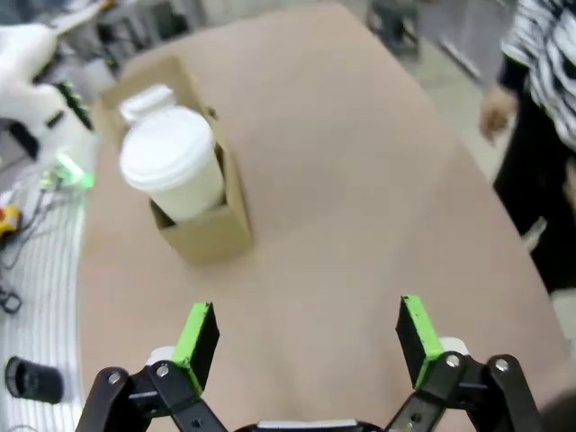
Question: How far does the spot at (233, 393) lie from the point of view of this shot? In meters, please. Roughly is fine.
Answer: 0.31m

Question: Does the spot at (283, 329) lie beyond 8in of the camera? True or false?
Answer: true

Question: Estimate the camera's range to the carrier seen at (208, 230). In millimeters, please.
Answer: 347mm

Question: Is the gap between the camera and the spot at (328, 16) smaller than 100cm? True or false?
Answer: true

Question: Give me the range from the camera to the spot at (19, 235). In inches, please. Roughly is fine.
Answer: 27in

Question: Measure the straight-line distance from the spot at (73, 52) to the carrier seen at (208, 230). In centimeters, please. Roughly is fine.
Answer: 224cm

